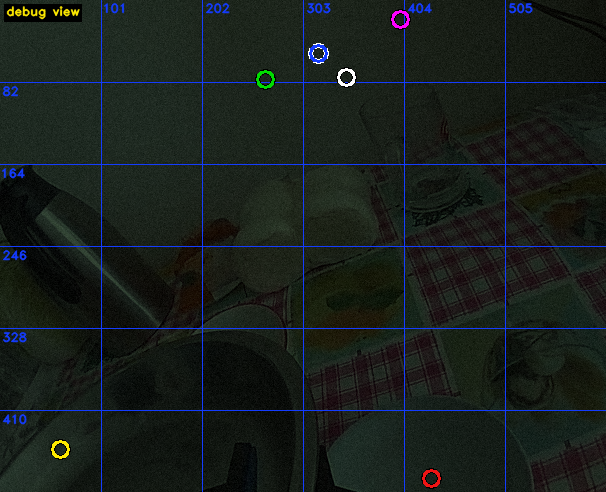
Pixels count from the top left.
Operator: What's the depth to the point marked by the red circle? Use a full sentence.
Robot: The depth at the point marked by the red circle is 7.2 inches.
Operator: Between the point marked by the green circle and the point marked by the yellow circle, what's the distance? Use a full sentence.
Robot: The 3D distance between the point marked by the green circle and the point marked by the yellow circle comes to 18.9 inches.
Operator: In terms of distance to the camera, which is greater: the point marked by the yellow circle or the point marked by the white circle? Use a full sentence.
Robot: Of the point marked by the yellow circle and the point marked by the white circle, the one farther from the camera is the point marked by the white circle.
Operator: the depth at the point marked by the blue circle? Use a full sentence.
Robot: The camera sees the point marked by the blue circle at a depth of 19.6 inches.
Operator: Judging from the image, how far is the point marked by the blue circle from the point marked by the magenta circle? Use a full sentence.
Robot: From the point marked by the blue circle to the point marked by the magenta circle it is 4.7 inches.
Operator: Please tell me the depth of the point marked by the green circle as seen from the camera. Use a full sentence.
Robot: The estimated depth of the point marked by the green circle from the camera is 20.2 inches.
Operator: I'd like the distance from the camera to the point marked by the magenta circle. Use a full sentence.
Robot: The point marked by the magenta circle is at a depth of 18.5 inches.
